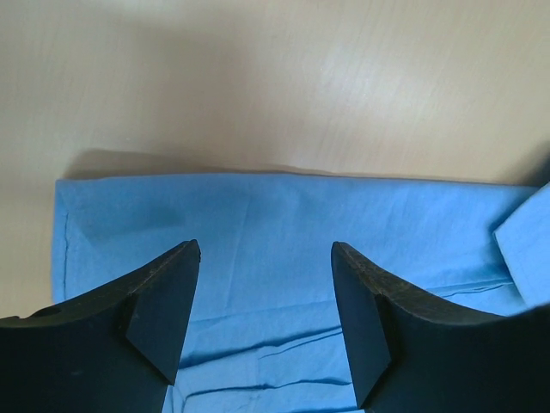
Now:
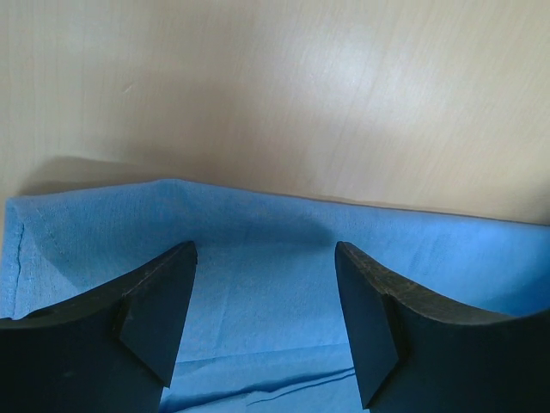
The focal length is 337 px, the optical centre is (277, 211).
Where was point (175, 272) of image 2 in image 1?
on the gripper
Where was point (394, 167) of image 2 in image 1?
[400, 84]
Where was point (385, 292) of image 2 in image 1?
on the gripper
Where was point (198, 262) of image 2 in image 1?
moved
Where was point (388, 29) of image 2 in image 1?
out of view
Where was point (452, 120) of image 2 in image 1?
[451, 42]
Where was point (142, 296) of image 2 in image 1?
on the gripper
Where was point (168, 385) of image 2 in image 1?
on the gripper
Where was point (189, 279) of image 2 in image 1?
on the gripper
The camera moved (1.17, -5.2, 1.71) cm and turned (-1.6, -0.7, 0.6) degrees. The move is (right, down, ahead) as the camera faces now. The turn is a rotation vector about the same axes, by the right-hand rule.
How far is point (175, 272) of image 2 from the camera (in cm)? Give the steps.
Same point in image 1: it moves with the camera, so can't triangulate
Estimated depth ≈ 12.2 cm
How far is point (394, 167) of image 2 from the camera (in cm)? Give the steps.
Same point in image 1: (400, 84)
Lens distortion: small
Without the rotation = (400, 84) rotated by (1.6, 0.7, -0.6) degrees = (405, 71)
Shift in y = 71 - 167 = -96 px
Pixels from centre = 71 - 211 = -140 px
Depth = (focal length × move down - pixels from centre × move ahead) / shift = (337 × (-5.2) - (-140) × 1.71) / (-96) = (-1752.4 - (-239.4)) / (-96) = -1513 / (-96) = 15.8 cm
